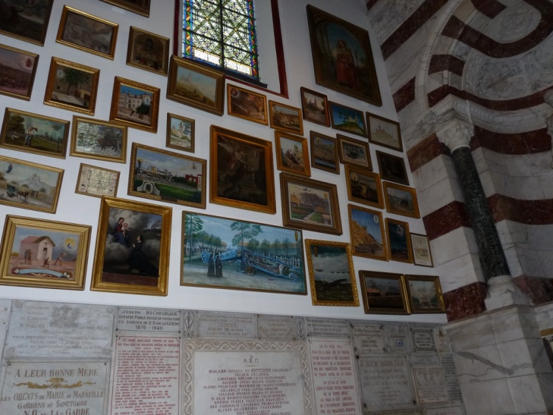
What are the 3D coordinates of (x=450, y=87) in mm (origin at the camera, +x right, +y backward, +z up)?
(3034, -7936, 2094)

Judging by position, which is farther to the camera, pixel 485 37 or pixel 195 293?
pixel 485 37

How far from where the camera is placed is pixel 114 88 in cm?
586

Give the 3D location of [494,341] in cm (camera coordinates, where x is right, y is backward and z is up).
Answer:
(295, -614, -181)

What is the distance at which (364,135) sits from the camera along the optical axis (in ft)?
26.1

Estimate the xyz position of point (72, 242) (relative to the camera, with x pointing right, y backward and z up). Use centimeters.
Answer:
(-212, -471, -36)

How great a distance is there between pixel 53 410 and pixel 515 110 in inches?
328

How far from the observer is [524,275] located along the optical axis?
6.60m

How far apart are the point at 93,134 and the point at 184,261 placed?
73.1 inches

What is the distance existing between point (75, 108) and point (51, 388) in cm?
315

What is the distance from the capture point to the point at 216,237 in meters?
5.59

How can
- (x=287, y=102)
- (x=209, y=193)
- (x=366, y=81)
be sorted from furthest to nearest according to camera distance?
(x=366, y=81)
(x=287, y=102)
(x=209, y=193)

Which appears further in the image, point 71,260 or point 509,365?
point 509,365

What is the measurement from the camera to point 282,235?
6.11 m

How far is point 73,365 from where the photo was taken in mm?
4233

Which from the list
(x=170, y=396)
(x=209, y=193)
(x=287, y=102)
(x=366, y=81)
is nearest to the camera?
(x=170, y=396)

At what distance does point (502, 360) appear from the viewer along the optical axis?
5.99 metres

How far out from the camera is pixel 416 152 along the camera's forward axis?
818 cm

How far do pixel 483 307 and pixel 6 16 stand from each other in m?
7.40

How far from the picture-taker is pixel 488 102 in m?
8.41

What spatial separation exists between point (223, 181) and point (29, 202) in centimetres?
230

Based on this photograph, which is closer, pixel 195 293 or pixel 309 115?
pixel 195 293

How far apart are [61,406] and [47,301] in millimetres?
971
